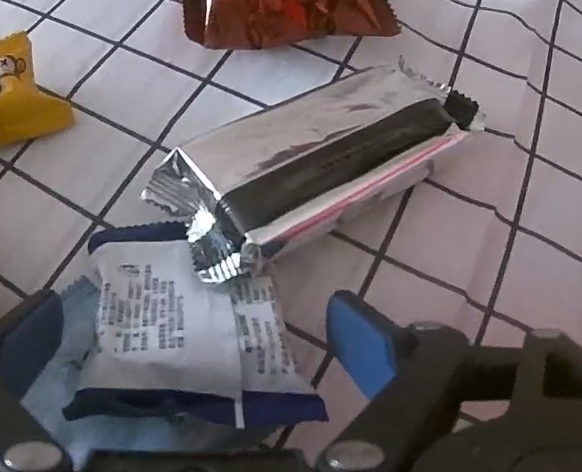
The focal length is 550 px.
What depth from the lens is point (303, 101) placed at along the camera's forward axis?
0.637ft

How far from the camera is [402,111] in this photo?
19.4 cm

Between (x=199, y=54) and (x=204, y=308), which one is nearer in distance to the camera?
(x=204, y=308)

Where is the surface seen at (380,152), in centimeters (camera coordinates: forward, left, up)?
(18.3, -3.1, 2.8)

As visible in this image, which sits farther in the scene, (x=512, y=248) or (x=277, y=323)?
(x=512, y=248)

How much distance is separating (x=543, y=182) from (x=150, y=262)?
16.0cm

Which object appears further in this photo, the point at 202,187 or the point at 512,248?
the point at 512,248

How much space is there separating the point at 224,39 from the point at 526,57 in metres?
0.15

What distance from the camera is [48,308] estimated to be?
0.368 ft

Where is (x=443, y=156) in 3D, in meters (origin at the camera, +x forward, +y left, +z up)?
(0.194, -0.056, 0.028)

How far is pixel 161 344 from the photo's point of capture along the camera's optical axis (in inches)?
5.40

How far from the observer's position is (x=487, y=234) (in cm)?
19.9

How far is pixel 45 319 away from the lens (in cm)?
11.0

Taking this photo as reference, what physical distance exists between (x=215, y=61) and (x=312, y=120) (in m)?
0.07

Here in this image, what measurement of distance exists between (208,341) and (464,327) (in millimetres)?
93

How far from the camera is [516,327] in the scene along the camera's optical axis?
0.605 feet

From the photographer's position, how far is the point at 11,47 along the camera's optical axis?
0.666 ft

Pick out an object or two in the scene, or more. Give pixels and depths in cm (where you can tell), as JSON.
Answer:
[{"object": "white packet", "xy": [180, 322], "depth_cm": 14.4}, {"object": "silver bar", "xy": [319, 161], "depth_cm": 17.4}, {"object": "pale blue pouch", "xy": [62, 370]}]
